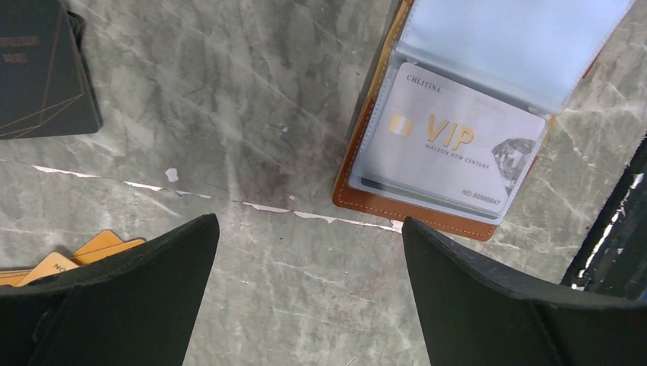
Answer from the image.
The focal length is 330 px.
How far away from the viewer does the silver-grey VIP card at (449, 141) sit?
(A) 16 cm (B) 5 cm (C) 9 cm (D) 3 cm

A

Which is closer to the camera if you compare pixel (233, 304) and the black card at (42, 69)?
(A) the black card at (42, 69) (B) pixel (233, 304)

A

closest to cam between pixel (153, 323) and pixel (140, 91)?
(A) pixel (140, 91) (B) pixel (153, 323)

B

i need the depth for pixel (621, 104)
(A) 9 cm (B) 18 cm (C) 4 cm

B

